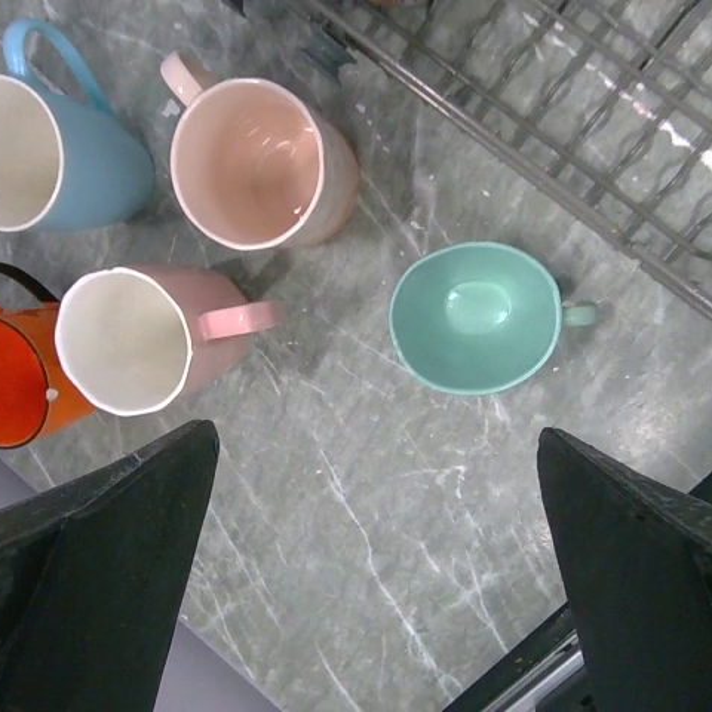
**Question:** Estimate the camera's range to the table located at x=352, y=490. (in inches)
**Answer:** About 16.8 in

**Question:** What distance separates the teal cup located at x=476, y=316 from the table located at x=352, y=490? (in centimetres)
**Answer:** About 15.6 cm

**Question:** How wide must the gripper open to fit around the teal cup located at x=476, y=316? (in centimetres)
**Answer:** About 9.3 cm

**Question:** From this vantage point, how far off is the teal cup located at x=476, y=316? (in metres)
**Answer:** About 0.381 m

